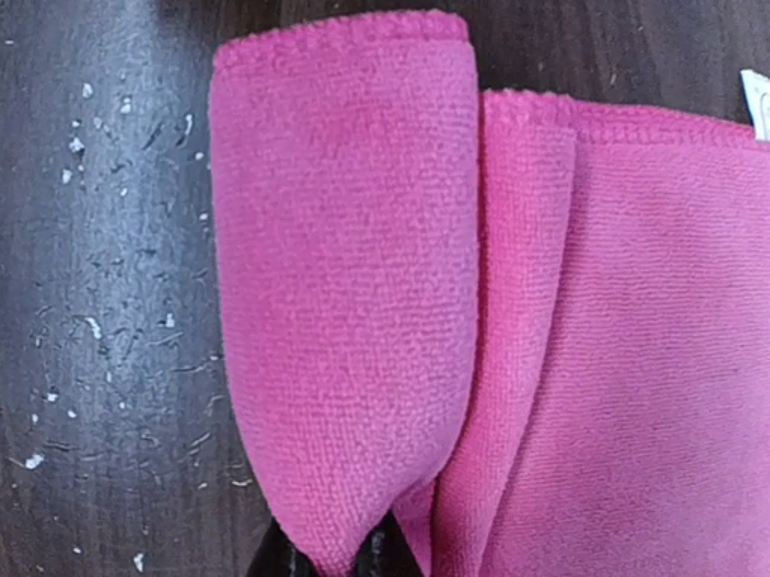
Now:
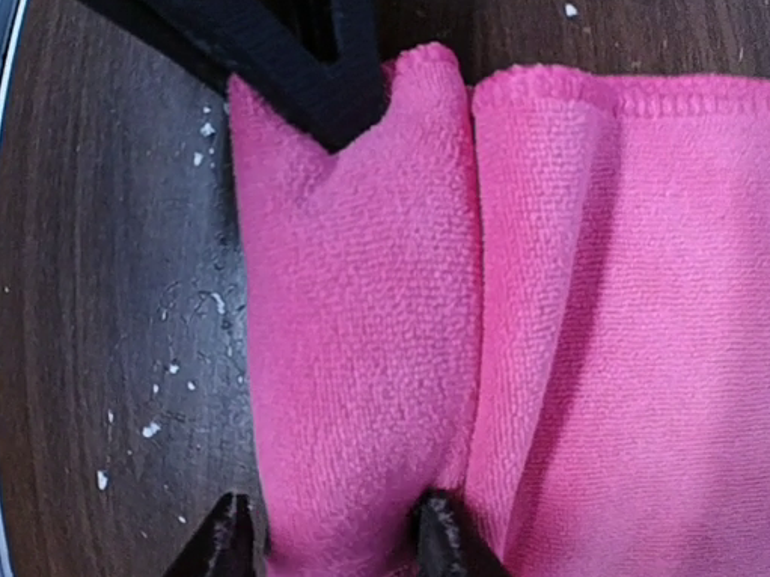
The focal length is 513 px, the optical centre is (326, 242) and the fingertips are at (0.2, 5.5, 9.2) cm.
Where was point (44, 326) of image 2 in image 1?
out of view
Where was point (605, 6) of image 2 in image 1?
[484, 27]
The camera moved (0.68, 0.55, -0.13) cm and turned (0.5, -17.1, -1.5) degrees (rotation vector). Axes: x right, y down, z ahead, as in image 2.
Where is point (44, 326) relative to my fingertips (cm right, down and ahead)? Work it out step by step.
Match in image 1: out of view, so can't triangulate
Estimated depth ≈ 15.7 cm
Right of the camera ≈ -9.8 cm
Down from the camera ≈ 2.9 cm
Offset = (right, down, depth) - fingertips = (-9.8, 2.9, 15.7) - (0.2, 5.5, 9.2) = (-10.0, -2.6, 6.5) cm
Would closing now pinch that exact spot? no
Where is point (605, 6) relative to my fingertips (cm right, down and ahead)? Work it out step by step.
Match in image 1: (484, 27)
Lens distortion: too large to triangulate
Estimated depth ≈ 10.3 cm
Right of the camera ≈ 6.8 cm
Down from the camera ≈ -5.7 cm
Offset = (right, down, depth) - fingertips = (6.8, -5.7, 10.3) - (0.2, 5.5, 9.2) = (6.6, -11.2, 1.1) cm
Would closing now pinch that exact spot? no
